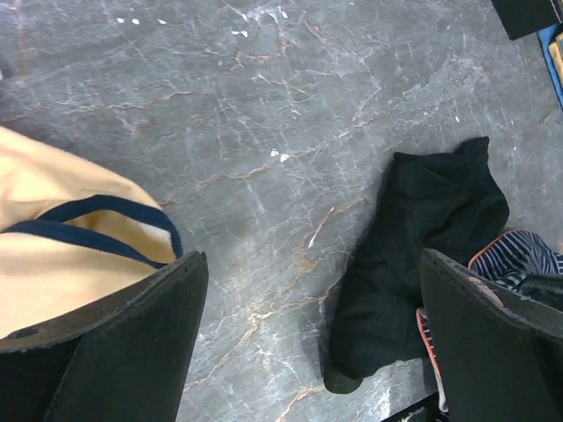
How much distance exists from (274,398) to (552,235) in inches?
12.64

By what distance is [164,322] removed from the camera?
10.9 centimetres

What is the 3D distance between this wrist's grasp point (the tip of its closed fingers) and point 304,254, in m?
0.107

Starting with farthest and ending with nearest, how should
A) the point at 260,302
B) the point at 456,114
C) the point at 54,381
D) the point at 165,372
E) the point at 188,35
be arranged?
the point at 456,114 → the point at 260,302 → the point at 188,35 → the point at 165,372 → the point at 54,381

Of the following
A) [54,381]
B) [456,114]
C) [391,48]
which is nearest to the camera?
[54,381]

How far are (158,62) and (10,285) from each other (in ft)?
0.430

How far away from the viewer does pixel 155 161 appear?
0.218 m

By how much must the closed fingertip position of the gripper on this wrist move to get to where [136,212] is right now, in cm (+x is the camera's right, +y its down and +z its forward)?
(-7.7, -1.8, 2.9)

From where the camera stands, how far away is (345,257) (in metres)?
0.268

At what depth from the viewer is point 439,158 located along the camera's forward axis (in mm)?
266

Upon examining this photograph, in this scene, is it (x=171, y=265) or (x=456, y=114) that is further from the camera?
(x=456, y=114)

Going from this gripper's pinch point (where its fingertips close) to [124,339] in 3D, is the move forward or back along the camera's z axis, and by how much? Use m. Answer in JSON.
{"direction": "back", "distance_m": 0.061}

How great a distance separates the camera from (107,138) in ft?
0.686

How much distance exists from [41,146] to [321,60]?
173mm

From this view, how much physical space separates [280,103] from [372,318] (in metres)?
0.151

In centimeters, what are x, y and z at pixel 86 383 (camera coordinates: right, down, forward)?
(-3.6, 3.2, 7.4)

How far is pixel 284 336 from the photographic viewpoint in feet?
0.825

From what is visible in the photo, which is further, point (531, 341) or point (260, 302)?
point (260, 302)

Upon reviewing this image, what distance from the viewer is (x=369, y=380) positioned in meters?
0.280

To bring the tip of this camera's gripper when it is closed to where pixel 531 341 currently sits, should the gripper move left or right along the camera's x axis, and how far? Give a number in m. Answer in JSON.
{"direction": "right", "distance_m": 0.035}

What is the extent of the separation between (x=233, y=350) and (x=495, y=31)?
0.341 m

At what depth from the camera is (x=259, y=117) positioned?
0.788 feet

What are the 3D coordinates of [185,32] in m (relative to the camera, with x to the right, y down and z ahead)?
(-0.054, -0.101, 0.222)

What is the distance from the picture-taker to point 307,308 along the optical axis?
0.844 feet

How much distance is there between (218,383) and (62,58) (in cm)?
19.9

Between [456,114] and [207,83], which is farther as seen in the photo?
[456,114]

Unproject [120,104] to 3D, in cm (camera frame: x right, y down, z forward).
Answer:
(-8.5, -5.7, 21.1)
